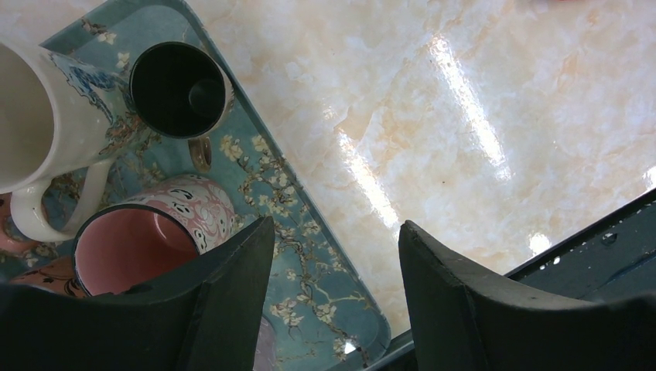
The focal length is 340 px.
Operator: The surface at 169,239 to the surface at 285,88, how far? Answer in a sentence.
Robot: Measured point to point, the surface at 169,239 and the surface at 285,88 are 193 mm apart.
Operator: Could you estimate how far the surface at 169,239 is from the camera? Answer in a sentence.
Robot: From the lens, the surface at 169,239 is about 338 mm away.
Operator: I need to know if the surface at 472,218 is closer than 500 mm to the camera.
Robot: yes
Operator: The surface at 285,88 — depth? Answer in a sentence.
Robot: From the look of it, the surface at 285,88 is 326 mm from the camera.
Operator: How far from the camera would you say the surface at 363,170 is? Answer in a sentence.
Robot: The surface at 363,170 appears at a camera distance of 350 mm.
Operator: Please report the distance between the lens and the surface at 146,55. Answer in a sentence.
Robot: The photo places the surface at 146,55 at a depth of 228 mm.
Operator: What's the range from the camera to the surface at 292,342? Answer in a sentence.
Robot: The range from the camera to the surface at 292,342 is 384 mm.
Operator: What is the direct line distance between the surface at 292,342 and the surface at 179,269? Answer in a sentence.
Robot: Taking depth into account, the surface at 292,342 and the surface at 179,269 are 335 mm apart.
